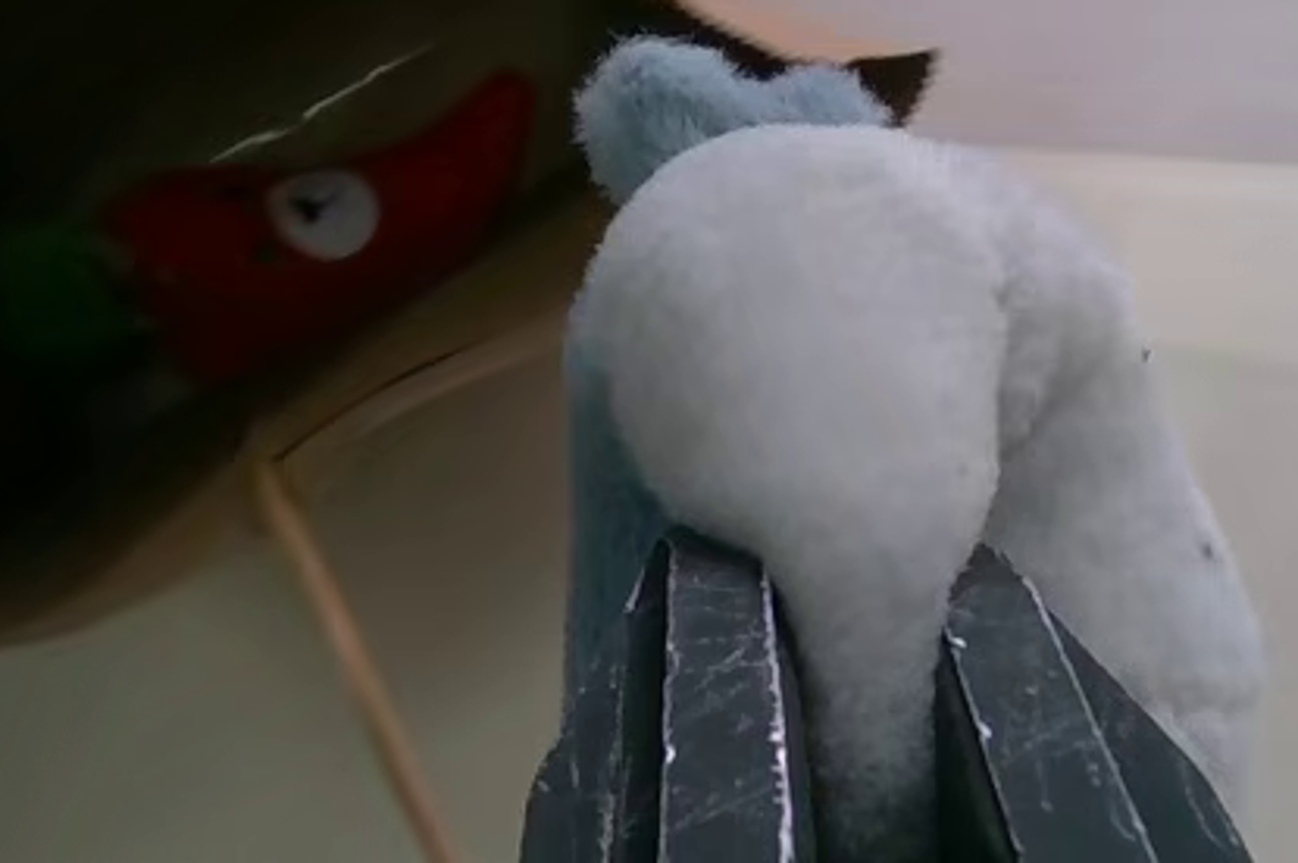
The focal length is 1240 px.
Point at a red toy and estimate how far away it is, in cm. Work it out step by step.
Pixel: (258, 264)
Edges: (133, 298), (518, 169)
Size in the image = √((518 - 133)² + (298 - 169)²) = 406 px
Real size ≈ 8.8 cm
Distance = focal length × real size / size in the image = 1240 × 8.8 / 406 = 26.9 cm
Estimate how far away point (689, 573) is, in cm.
7.7
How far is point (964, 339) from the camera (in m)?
0.084
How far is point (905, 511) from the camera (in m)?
0.075
